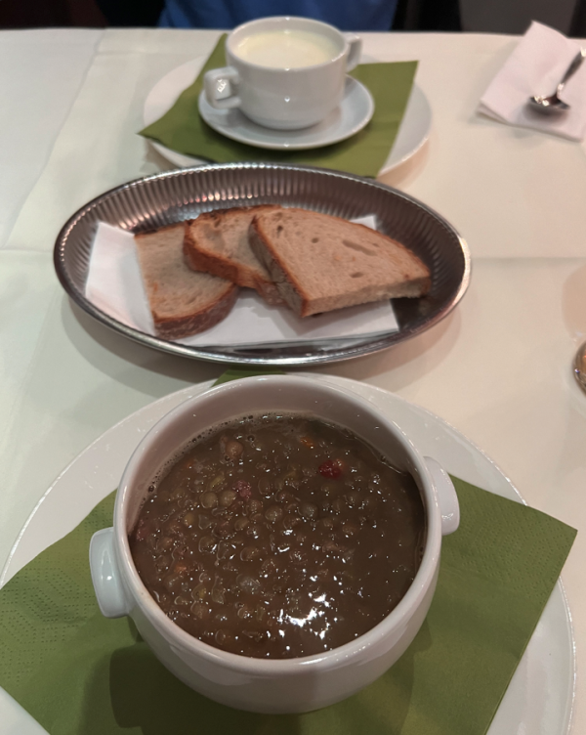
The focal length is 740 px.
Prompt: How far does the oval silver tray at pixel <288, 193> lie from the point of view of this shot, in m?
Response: 0.506

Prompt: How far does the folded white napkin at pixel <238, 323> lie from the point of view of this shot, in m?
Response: 0.429

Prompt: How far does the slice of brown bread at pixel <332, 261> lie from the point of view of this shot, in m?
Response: 0.455

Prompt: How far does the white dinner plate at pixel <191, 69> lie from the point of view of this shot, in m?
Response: 0.594

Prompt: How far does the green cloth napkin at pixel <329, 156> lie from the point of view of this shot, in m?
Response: 0.533

